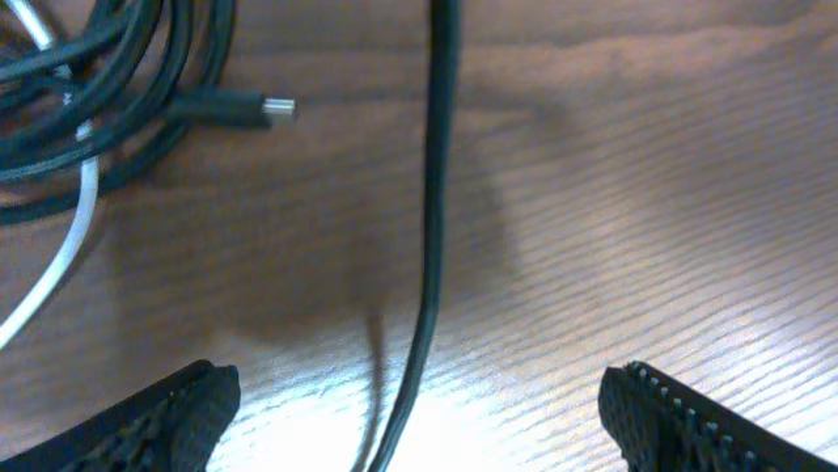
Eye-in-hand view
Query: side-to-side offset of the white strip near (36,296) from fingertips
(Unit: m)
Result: 0.091 to the left
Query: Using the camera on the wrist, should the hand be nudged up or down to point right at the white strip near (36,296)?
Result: up
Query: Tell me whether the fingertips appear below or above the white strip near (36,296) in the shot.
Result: below
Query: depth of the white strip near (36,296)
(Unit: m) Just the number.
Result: 0.100
